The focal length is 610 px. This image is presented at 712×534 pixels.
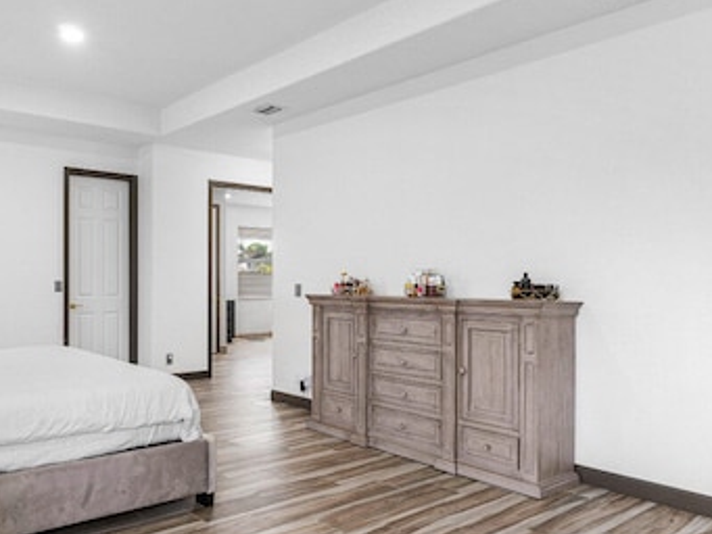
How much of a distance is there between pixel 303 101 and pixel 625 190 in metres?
2.45

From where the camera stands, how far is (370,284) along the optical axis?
5.05 metres

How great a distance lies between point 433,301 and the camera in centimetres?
405

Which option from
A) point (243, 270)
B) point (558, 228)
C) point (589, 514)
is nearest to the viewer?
point (589, 514)

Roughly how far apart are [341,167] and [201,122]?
53.7 inches

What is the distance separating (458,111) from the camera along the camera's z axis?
4536mm

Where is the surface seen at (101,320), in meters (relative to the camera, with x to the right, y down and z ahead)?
(-2.76, 0.57, 6.23)

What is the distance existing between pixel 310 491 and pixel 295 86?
2889mm

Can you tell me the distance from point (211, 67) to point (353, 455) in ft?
10.4

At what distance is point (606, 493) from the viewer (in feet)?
12.2

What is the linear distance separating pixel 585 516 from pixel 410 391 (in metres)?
1.25

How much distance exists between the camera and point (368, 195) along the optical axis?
5.10 m

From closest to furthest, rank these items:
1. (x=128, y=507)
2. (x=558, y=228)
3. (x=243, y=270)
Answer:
(x=128, y=507), (x=558, y=228), (x=243, y=270)

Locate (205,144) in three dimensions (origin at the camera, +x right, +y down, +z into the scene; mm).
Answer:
(-1624, -1301, 6442)

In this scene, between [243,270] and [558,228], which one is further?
[243,270]

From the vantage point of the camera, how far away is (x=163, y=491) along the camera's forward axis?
2.83m

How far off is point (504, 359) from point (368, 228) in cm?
176

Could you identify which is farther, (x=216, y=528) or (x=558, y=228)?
(x=558, y=228)

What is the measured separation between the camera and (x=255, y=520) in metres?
2.91

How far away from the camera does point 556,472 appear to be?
148 inches

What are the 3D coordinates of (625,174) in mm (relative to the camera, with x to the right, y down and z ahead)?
(1440, -500, 3812)

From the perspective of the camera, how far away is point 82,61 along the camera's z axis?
455cm
